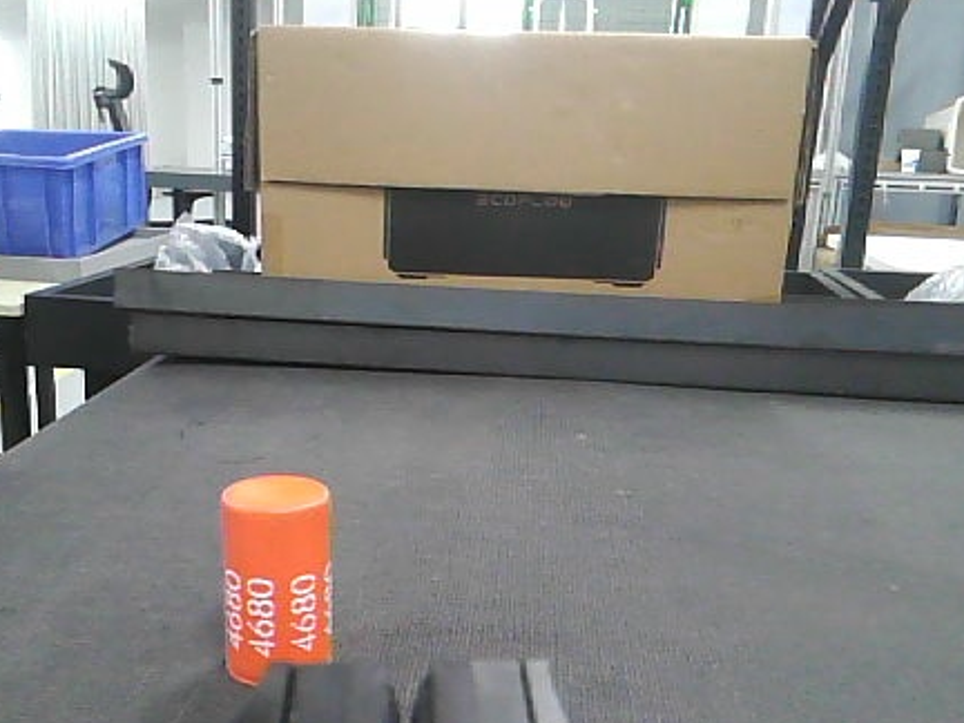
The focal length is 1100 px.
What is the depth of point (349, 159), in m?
0.973
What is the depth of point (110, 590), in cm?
52.5
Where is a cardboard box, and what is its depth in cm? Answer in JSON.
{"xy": [543, 161], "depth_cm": 96.4}
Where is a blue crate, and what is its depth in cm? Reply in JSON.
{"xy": [52, 190], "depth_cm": 163.9}
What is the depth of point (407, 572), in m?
0.552
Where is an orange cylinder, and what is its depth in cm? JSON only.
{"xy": [275, 518], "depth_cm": 43.6}
